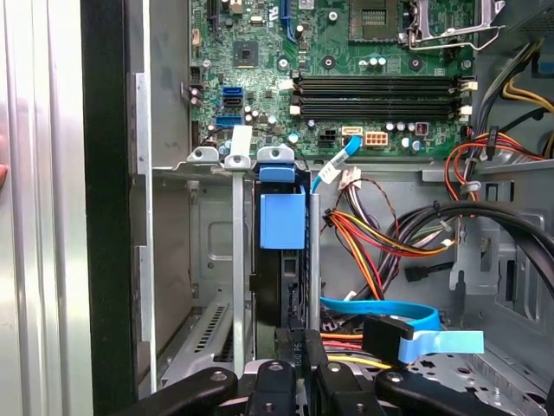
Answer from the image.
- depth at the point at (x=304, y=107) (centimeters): 28.8
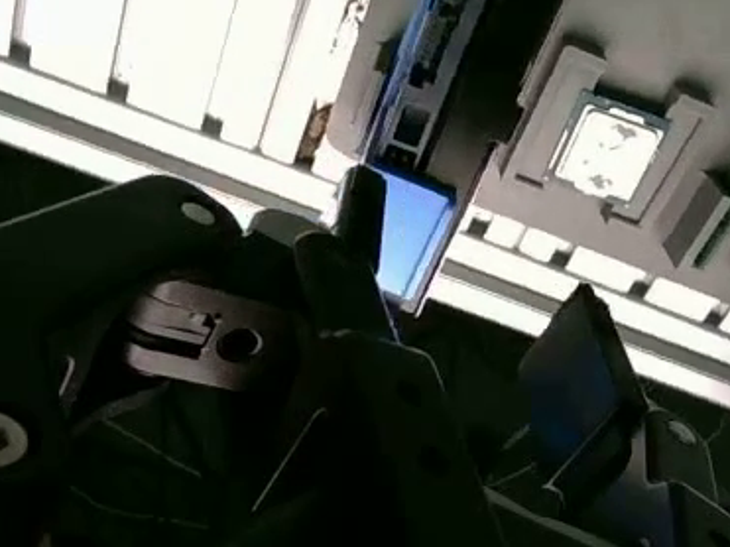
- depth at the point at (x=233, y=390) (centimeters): 10.6
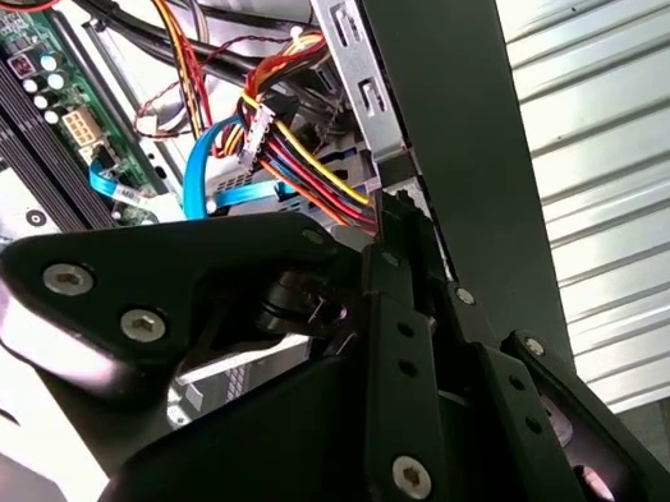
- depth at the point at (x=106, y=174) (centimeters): 29.3
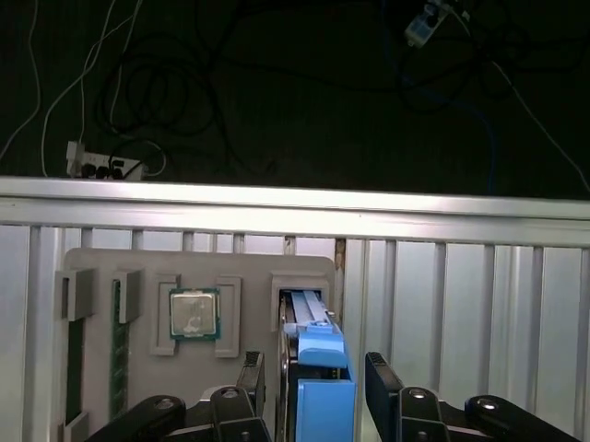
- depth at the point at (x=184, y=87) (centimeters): 109.6
